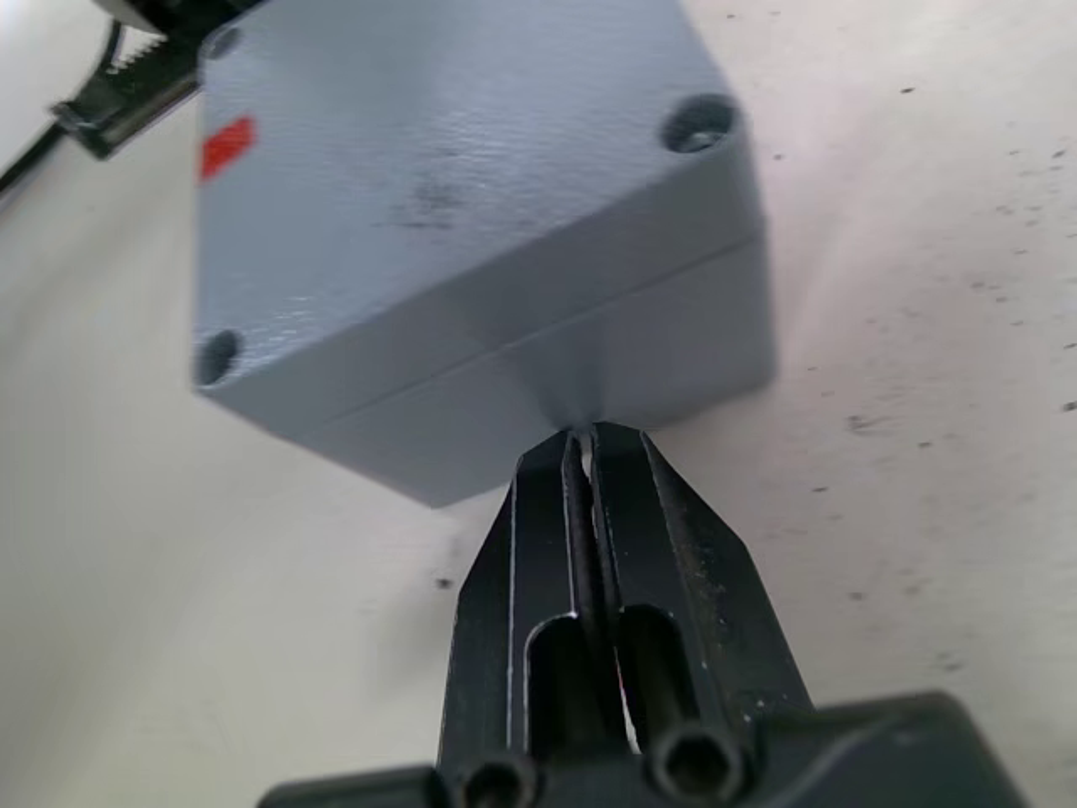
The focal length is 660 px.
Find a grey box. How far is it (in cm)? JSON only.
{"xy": [473, 251], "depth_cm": 6.7}
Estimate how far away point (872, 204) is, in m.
0.115
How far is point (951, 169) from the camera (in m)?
0.114
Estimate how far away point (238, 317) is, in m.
0.076
